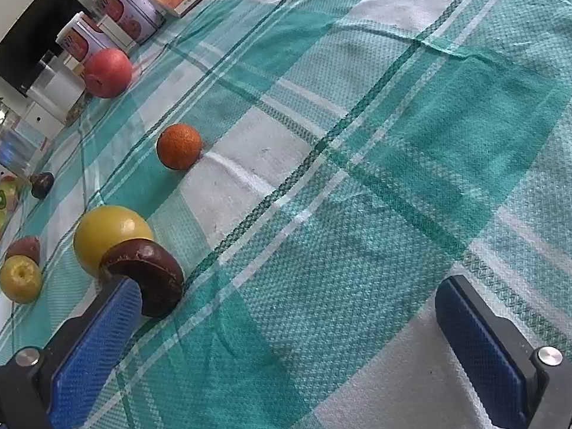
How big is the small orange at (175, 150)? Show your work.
Physical size ~ 3.2 cm
Edges: (165, 166), (192, 127)
Size in the image = sqrt((192 - 165)**2 + (166 - 127)**2) = 47 px
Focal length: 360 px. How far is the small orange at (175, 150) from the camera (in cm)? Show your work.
Distance from the camera = focal length * physical size / size in the image = 360 * 3.2 / 47 = 24.5 cm
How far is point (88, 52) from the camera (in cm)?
48.0
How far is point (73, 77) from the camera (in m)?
0.511
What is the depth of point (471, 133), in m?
0.140
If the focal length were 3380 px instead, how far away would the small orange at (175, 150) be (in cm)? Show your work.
Distance from the camera = focal length * physical size / size in the image = 3380 * 3.2 / 47 = 230.1 cm
